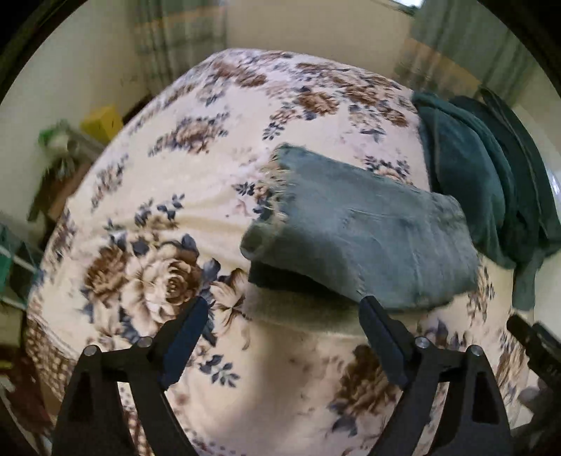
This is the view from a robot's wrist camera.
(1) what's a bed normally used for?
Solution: It's for sleeping or resting on.
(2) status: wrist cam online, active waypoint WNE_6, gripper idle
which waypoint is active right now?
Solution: The active waypoint is WNE_6.
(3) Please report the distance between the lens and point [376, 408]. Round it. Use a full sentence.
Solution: Looking through the camera, point [376, 408] is about 0.25 m away.
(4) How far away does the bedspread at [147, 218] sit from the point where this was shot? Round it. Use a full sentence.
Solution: The distance from the camera to the bedspread at [147, 218] is 0.37 m.
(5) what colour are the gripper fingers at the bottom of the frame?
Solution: They're black.
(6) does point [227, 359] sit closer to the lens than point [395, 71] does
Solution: yes
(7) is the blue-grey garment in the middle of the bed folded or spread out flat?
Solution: It's folded.
